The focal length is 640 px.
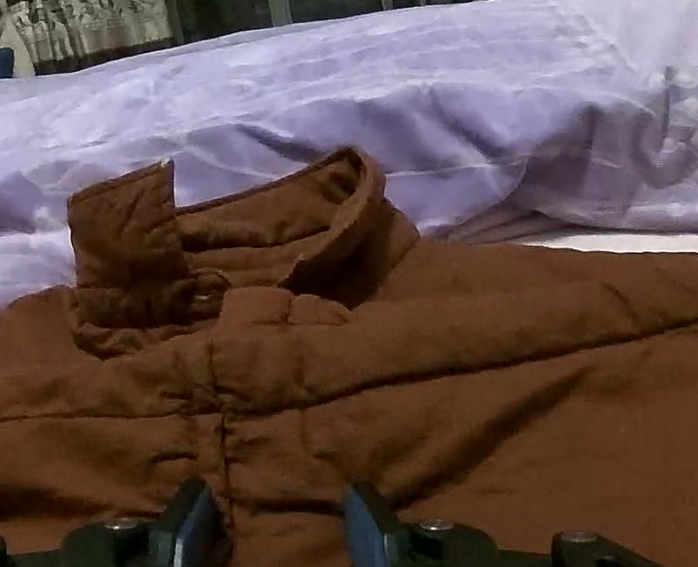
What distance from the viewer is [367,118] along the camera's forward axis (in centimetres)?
37.5

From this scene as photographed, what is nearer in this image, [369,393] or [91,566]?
[91,566]

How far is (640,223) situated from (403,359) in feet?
0.81

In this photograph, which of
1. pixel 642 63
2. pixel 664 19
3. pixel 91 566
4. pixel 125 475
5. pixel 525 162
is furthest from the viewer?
pixel 664 19

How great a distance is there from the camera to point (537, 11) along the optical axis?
545 mm

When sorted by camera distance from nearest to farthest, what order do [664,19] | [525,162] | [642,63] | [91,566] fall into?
[91,566] → [525,162] → [642,63] → [664,19]

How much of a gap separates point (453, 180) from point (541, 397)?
0.23m

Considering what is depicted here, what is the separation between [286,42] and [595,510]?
0.55 metres

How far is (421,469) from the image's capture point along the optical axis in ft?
0.46

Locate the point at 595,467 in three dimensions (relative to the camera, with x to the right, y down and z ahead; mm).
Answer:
(56, 40, 135)

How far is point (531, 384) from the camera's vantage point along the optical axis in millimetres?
151

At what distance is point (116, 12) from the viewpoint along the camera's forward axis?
80.00 inches

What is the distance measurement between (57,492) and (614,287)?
162 millimetres

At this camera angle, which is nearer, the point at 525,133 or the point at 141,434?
the point at 141,434

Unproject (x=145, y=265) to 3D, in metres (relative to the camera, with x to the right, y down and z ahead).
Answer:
(-0.083, -0.008, 0.258)

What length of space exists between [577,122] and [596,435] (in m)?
0.24

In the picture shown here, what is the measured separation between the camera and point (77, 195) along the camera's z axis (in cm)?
27.3

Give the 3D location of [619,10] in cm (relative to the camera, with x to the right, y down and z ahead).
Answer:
(25.8, -26.0, 53.8)

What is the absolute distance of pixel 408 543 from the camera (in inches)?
3.81

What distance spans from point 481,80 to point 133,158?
0.22 m

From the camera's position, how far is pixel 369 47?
0.53 meters

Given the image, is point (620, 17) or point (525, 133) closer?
point (525, 133)

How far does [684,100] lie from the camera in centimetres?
34.1
